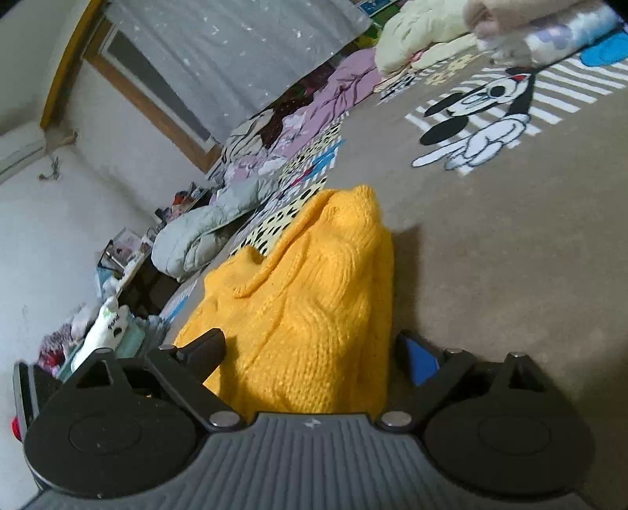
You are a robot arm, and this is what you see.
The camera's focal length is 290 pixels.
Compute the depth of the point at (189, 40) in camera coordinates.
1.24 m
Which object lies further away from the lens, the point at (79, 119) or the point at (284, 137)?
the point at (79, 119)
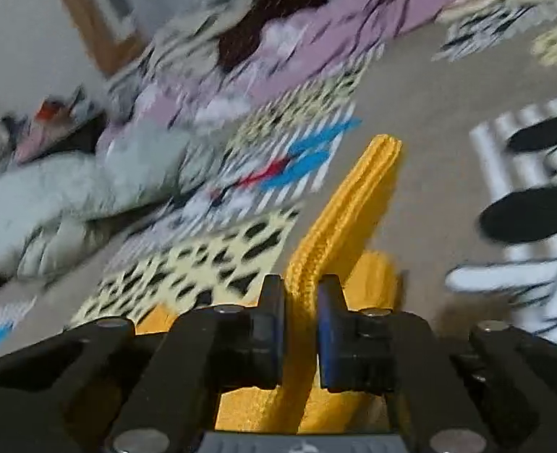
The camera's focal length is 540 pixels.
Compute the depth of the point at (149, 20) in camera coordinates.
1.69 m
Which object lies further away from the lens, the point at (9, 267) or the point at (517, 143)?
the point at (9, 267)
